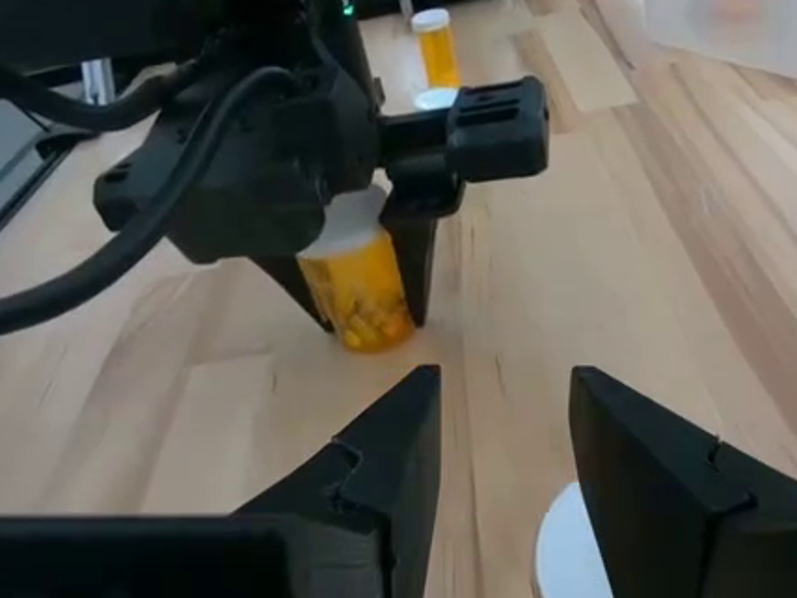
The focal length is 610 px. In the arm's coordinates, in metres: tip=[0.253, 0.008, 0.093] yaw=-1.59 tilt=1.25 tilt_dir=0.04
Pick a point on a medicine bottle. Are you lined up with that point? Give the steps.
Medicine bottle: pixel (360, 289)
Going straight down, the gripper lands: below the image
Gap right in the image ≈ -0.063 m
Gap up in the image ≈ 0.117 m
Image right, in the arm's axes = (cos(yaw), sin(yaw)) = (cos(-1.59), sin(-1.59)) = (-0.019, -1.000)
Image up, in the arm's axes = (-sin(yaw), cos(yaw)) = (1.000, -0.019)
Move = gap right × image right + gap up × image up = -0.063 × (-0.019, -1.000) + 0.117 × (1.000, -0.019) = (0.118, 0.061) m
Goal = tip + move = (0.253, 0.008) + (0.118, 0.061) = (0.371, 0.069) m
Length of the move = √(0.118² + 0.061²) = 0.133 m
Lined up (within 0.02 m)? 0.133 ≥ 0.02, so no
